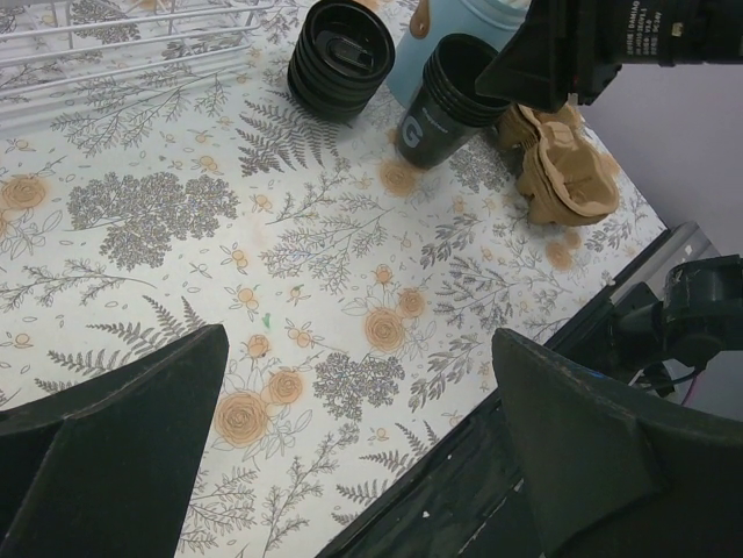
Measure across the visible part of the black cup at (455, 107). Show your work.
Real size: about 7.0 cm
Endpoints: (422, 85), (484, 127)
Size in pixels = sqrt((484 - 422)^2 + (127 - 85)^2) = 75 px
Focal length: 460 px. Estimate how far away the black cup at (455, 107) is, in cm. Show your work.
Depth = focal length * real size / size in pixels = 460 * 7.0 / 75 = 42.9 cm
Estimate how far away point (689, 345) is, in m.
0.421
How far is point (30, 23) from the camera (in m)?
0.396
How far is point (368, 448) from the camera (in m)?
0.375
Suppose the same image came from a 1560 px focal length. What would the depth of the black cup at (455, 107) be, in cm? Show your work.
Depth = focal length * real size / size in pixels = 1560 * 7.0 / 75 = 145.6 cm
